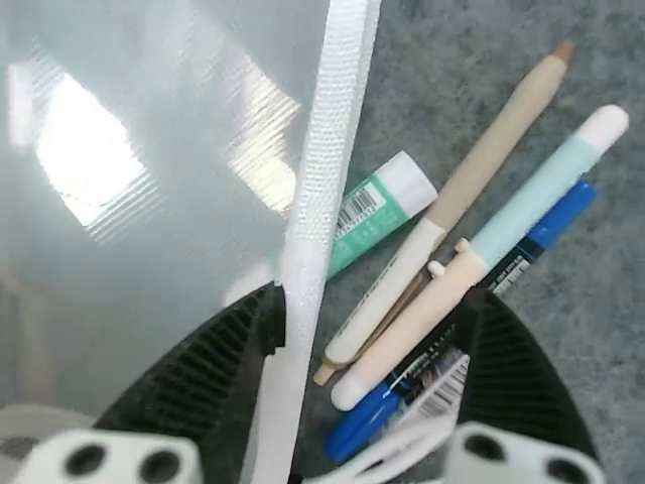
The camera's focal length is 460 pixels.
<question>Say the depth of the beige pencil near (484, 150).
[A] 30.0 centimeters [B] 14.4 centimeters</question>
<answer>[B]</answer>
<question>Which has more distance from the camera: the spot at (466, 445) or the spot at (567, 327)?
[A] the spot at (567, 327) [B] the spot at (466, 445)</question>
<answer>[A]</answer>
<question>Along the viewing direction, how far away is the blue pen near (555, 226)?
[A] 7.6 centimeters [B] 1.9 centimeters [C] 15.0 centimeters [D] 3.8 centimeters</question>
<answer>[C]</answer>
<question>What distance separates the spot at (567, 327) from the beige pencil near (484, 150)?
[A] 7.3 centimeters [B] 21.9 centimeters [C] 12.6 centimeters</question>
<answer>[A]</answer>
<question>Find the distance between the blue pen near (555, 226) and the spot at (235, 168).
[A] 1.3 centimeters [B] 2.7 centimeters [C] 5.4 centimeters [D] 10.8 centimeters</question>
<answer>[D]</answer>
